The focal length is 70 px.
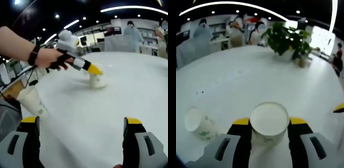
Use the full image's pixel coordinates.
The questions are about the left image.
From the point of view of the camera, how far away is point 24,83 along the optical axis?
1.643 metres

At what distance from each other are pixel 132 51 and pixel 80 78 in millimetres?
889

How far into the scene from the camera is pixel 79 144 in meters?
0.122

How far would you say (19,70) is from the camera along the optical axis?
156.44 inches

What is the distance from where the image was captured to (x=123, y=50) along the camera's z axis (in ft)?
2.874

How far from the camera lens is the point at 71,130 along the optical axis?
158 mm

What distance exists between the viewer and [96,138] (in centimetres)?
12.9

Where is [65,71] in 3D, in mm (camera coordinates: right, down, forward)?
(-154, -106, 595)

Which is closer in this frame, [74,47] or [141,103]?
[141,103]

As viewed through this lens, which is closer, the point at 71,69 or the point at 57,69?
the point at 57,69

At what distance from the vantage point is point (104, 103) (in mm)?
216

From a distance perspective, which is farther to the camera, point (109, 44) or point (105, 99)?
point (109, 44)

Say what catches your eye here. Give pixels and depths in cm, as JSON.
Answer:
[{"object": "table", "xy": [133, 101], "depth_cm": 18.9}, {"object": "held cup", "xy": [97, 79], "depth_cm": 26.5}]

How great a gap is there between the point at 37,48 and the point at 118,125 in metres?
0.323

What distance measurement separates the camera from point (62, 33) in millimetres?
193

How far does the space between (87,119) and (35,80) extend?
22.55 inches

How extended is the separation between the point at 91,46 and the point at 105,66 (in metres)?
5.020

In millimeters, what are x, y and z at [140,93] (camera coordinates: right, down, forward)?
(198, 34, 203)
